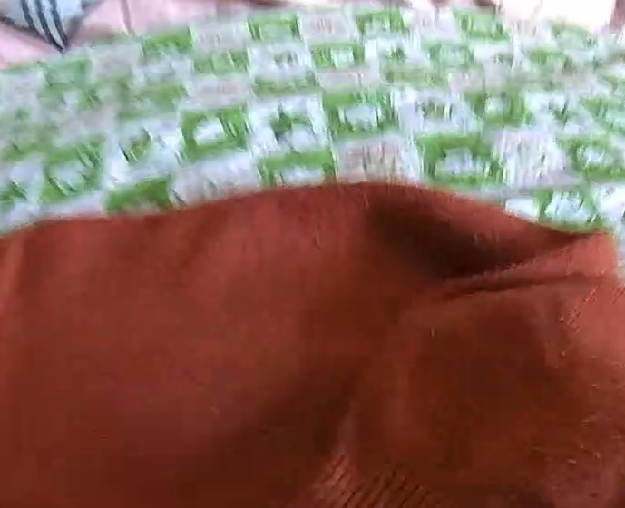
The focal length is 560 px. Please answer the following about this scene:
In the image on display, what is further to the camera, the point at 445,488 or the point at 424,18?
the point at 424,18

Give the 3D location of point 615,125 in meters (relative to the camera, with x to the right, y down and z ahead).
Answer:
(0.184, -0.088, 0.303)

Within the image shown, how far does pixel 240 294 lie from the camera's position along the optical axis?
20.8 cm

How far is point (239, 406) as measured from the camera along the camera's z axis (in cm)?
17.3

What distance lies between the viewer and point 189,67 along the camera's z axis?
1.203 feet

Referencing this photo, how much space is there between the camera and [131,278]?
8.72 inches

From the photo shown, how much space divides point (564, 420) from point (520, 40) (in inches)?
13.83

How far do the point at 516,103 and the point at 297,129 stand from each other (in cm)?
13.3

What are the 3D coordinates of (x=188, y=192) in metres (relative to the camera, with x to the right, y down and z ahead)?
(-0.060, -0.031, 0.270)

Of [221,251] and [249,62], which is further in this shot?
[249,62]

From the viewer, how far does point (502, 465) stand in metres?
0.127

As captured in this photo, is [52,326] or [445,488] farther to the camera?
[52,326]

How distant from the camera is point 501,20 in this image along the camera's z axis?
16.50 inches

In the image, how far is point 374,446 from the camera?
144 millimetres

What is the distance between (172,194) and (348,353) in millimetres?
134

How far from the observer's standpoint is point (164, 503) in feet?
0.488

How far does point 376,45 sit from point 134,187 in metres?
0.201

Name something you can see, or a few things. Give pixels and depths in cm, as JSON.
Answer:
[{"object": "green-and-white checked quilt", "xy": [375, 88], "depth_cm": 32.9}]
